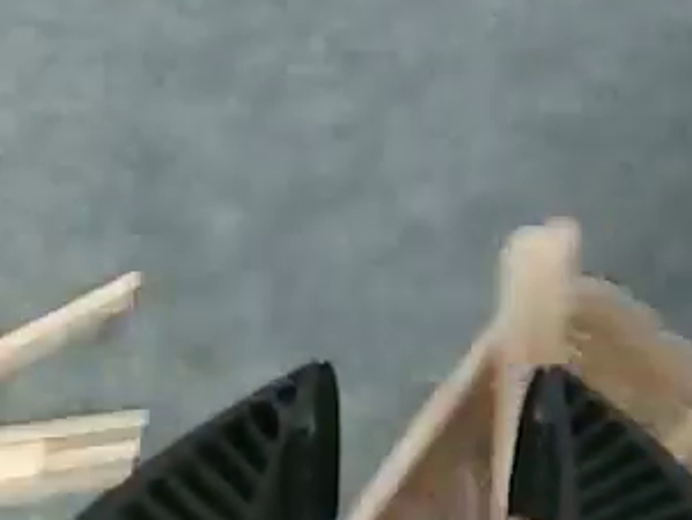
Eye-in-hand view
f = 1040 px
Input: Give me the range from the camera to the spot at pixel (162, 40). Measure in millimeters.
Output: 362
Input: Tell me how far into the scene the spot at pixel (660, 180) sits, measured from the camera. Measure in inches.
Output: 13.8
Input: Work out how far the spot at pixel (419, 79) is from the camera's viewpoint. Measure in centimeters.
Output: 35.8
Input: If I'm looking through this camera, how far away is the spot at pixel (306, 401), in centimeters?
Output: 12.6
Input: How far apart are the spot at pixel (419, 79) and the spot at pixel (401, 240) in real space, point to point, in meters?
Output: 0.058
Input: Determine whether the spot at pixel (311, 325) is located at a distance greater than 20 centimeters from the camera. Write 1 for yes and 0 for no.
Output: 1
